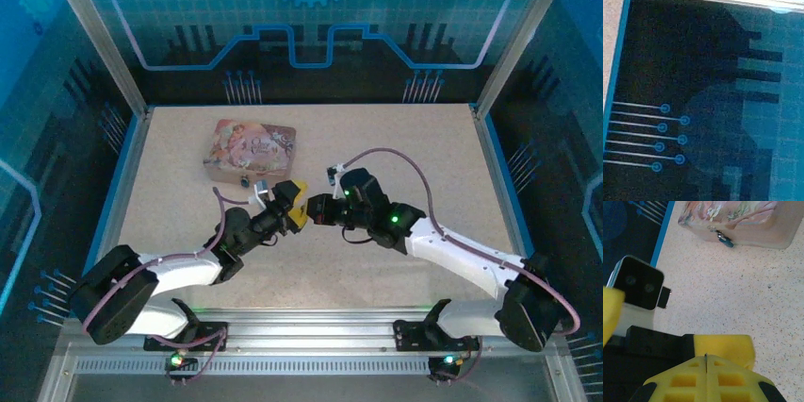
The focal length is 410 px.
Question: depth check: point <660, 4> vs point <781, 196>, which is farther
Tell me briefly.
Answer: That's point <660, 4>.

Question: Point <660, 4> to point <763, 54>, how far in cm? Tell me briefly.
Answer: Straight line: 22.7cm.

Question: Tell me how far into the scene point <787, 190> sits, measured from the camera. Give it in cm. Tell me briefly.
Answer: It's roughly 71.1cm from the lens.

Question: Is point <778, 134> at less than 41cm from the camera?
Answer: no

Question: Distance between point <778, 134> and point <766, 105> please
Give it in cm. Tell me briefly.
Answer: Approximately 6.0cm.

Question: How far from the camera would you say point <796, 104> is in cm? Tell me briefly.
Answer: The depth is 76.7cm.

